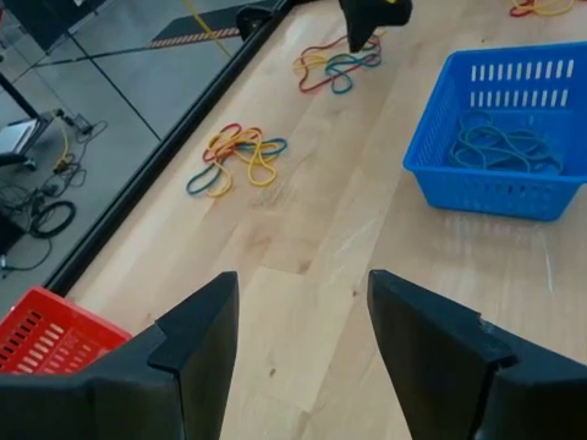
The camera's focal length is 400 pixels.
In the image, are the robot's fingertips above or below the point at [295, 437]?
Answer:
above
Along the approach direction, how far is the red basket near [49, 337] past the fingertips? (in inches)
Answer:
around 8.5 inches
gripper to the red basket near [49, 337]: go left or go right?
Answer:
left
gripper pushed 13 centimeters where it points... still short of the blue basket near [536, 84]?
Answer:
yes
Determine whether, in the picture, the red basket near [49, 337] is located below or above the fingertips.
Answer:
below
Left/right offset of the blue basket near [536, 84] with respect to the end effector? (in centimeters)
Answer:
22.1 centimeters to the right
